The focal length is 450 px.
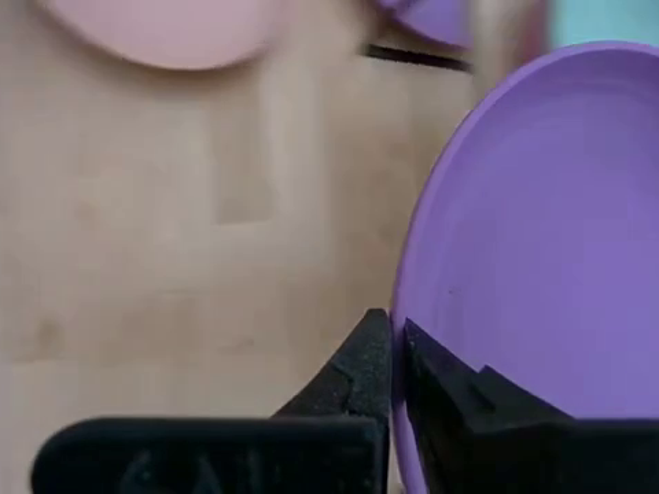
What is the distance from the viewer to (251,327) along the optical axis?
33.8cm

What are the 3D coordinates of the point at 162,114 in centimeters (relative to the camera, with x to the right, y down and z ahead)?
(-12.1, -9.6, 32.9)

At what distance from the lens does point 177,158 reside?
33.0 cm

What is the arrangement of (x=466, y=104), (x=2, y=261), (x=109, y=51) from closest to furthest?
(x=2, y=261) < (x=109, y=51) < (x=466, y=104)

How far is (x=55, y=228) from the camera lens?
29.5 cm

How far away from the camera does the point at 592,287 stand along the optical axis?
0.13 meters

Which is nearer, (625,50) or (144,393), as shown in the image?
(625,50)

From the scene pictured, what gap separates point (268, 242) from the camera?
35.0cm

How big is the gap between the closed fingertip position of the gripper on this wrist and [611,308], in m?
0.07

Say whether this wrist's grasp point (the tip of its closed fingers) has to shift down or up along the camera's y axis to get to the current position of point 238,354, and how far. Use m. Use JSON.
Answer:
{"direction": "down", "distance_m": 0.060}

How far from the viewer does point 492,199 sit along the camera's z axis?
13.5cm

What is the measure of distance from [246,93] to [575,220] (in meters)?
0.28

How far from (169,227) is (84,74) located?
4.64 inches

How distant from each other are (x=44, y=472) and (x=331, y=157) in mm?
354

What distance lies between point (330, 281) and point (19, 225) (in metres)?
0.22

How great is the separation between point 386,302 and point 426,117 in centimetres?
18.0

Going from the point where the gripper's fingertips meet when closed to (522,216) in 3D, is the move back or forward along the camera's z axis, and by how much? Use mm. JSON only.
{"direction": "forward", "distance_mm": 28}

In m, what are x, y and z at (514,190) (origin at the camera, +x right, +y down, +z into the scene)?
(0.057, -0.018, 0.137)

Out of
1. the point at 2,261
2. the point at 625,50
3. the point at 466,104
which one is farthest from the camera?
the point at 466,104

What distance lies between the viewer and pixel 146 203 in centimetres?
31.8

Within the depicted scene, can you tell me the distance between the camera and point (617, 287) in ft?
0.43

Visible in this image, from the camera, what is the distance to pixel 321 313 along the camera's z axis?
1.184ft

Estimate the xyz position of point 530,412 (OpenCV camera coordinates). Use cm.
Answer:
(2.7, 2.2, 5.9)

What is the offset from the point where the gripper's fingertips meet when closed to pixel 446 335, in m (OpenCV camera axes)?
(0.019, 0.005, 0.016)

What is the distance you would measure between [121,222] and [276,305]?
0.409 feet

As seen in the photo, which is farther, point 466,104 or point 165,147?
point 466,104

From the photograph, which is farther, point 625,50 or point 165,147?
point 165,147
